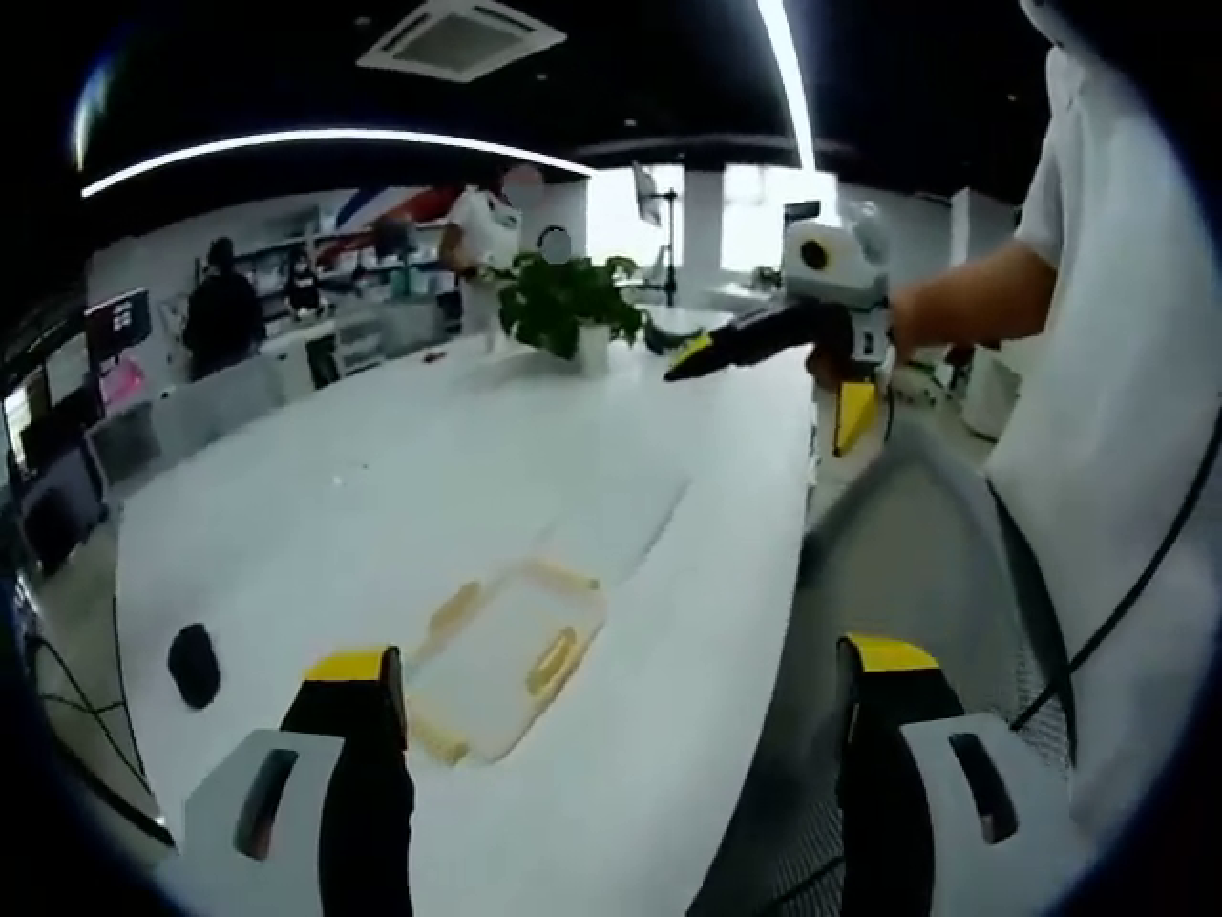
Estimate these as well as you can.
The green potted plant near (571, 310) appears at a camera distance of 86 centimeters.
